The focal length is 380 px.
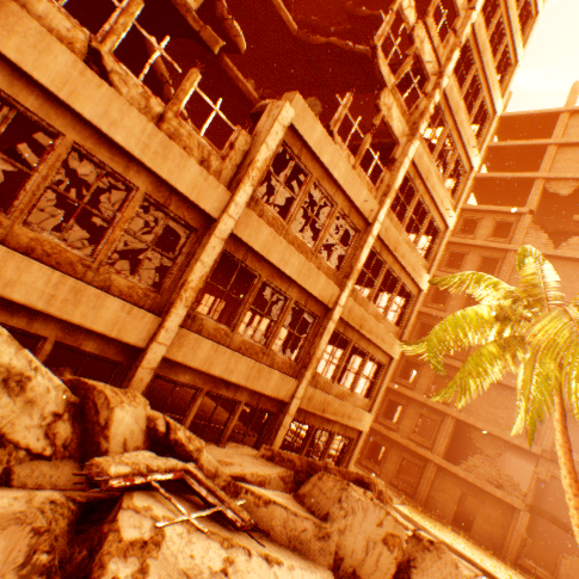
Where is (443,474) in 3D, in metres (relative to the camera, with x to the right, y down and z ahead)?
(9.59, 11.53, 24.62)

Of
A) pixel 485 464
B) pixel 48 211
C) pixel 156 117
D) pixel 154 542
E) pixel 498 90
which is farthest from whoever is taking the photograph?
pixel 485 464

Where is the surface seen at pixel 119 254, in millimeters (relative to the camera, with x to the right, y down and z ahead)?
(-6461, -1344, 14319)

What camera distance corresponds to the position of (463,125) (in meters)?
15.2

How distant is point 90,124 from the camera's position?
6.02 m

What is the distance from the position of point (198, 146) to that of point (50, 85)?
265 cm

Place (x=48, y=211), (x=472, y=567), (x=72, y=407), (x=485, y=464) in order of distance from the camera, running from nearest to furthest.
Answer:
(x=72, y=407) → (x=48, y=211) → (x=472, y=567) → (x=485, y=464)

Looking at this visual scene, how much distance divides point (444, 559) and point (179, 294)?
6.73 metres

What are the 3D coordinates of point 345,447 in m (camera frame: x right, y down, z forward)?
(2.08, 5.88, 14.64)

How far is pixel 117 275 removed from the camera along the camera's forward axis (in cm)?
693

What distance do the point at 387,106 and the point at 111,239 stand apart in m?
9.17

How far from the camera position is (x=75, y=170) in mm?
11168

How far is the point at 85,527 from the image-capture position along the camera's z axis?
4351mm

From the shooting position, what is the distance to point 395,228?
13435mm

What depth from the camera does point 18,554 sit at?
3147mm

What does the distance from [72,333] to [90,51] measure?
15.2 ft

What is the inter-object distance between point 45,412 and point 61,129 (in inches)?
165

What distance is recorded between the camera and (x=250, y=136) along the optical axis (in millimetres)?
8319

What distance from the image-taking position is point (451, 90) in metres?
13.9

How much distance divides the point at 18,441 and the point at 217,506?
8.48 ft

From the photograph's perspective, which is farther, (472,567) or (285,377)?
(472,567)

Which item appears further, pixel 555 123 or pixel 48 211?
pixel 555 123
